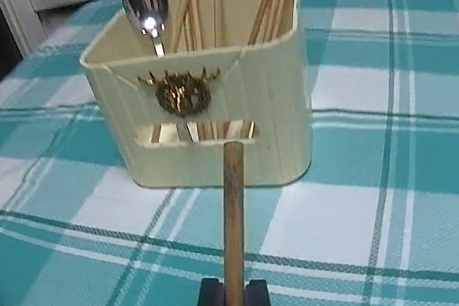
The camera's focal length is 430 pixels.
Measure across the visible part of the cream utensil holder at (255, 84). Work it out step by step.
True size ≈ 15.5 cm
Edge pixels: (96, 99), (304, 80)
Size in the image = sqrt((304 - 96)^2 + (99 - 80)^2) = 209 px
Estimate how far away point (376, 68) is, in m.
0.440
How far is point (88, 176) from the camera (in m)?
0.401
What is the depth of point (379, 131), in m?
0.369
